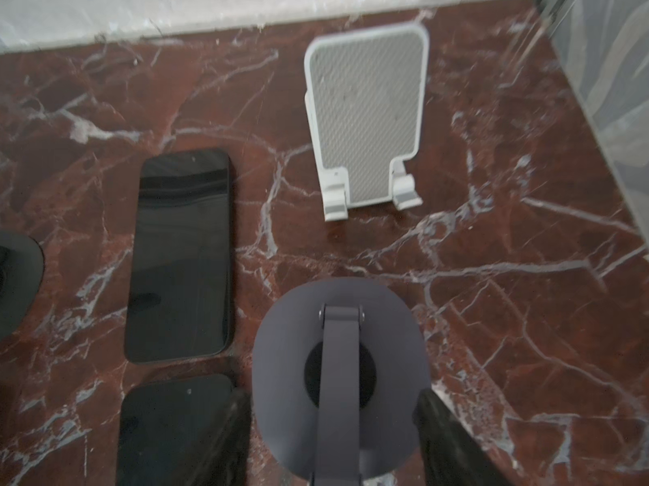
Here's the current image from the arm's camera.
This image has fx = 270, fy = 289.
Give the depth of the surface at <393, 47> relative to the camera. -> The surface at <393, 47> sits about 6 in away.
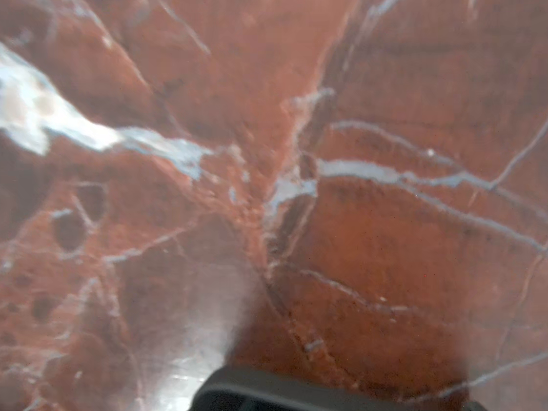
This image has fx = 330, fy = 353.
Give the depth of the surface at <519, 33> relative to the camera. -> The surface at <519, 33> sits about 3 in away.
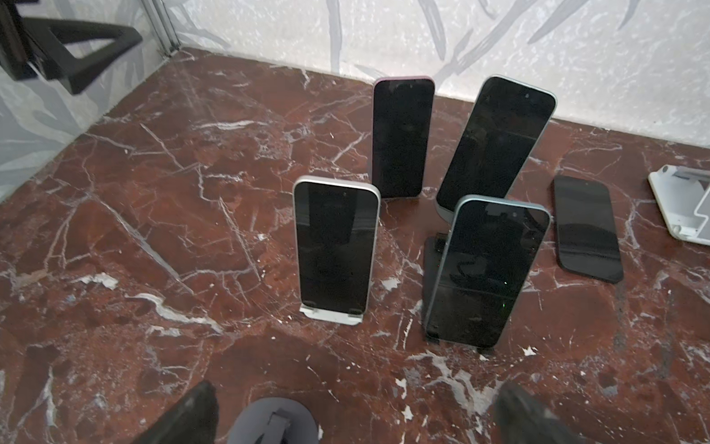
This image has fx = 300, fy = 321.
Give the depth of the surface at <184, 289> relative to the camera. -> The surface at <184, 289> sits about 14 in away.
